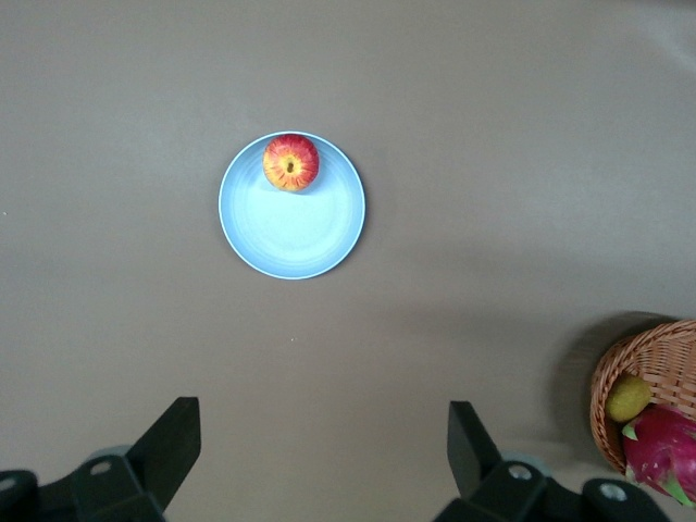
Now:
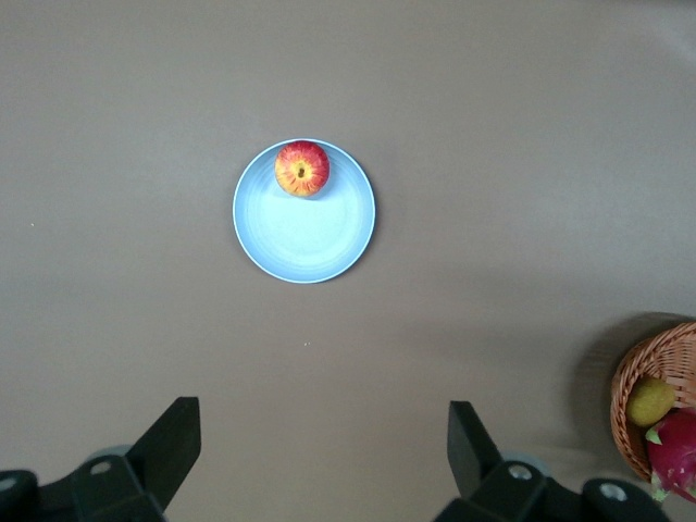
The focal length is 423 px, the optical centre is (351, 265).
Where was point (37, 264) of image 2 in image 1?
[11, 255]
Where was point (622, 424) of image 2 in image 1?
[601, 420]
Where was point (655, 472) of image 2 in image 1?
[629, 465]
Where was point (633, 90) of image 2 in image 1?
[625, 91]
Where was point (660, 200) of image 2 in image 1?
[646, 202]
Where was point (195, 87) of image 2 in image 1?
[178, 73]
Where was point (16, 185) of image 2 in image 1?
out of view
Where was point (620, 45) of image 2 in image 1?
[614, 44]
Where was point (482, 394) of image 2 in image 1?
[467, 389]
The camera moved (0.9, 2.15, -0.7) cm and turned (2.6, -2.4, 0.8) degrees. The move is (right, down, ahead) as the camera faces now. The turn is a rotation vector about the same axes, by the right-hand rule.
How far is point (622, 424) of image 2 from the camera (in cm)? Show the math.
Match in image 1: (601, 420)
Lens distortion: small
With the camera's turn undone = (601, 420) rotated by (-2.6, 2.4, -0.8) degrees = (633, 443)
Shift in y = 443 - 424 = 19 px
Pixels from centre = 443 - 265 = 178 px
Depth = (focal length × move down - pixels from centre × move ahead) / shift = (423 × 2.15 - 178 × (-0.7)) / 19 = (909.45 - (-124.6)) / 19 = 1034.05 / 19 = 54.4 cm
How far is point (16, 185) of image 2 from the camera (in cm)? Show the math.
Match in image 1: out of view, so can't triangulate
Depth ≈ 62.8 cm
